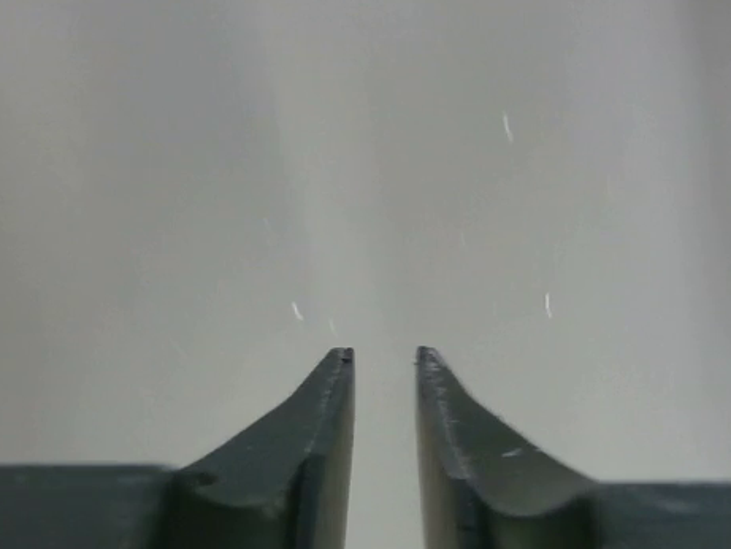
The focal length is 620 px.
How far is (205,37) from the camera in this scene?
30.5 centimetres

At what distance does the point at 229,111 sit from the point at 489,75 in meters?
0.145

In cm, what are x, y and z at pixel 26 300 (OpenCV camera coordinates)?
(-15.9, 1.2, 29.1)

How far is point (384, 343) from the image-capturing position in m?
0.339

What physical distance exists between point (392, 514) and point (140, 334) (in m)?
0.170

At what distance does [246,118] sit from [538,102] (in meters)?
0.166

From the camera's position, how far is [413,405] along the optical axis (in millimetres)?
345

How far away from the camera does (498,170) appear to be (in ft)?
1.150

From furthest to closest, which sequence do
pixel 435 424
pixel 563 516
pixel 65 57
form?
pixel 65 57, pixel 435 424, pixel 563 516

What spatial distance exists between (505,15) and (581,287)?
0.164 m

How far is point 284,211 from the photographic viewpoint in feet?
1.051

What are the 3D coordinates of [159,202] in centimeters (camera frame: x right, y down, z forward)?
(-10.0, -3.5, 30.4)

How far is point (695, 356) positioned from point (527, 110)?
196 millimetres

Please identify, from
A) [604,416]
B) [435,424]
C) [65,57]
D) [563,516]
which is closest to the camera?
[563,516]

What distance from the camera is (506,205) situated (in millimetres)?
353

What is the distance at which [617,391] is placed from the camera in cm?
38.1

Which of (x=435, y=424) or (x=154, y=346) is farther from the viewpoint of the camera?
(x=154, y=346)

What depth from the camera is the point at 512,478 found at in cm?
7.4

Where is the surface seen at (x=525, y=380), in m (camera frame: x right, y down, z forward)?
(0.095, 0.062, 0.363)

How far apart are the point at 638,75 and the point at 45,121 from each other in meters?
0.328

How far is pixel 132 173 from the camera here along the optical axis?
0.985 feet

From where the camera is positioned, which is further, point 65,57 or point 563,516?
point 65,57

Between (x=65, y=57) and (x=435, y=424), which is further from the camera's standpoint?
(x=65, y=57)
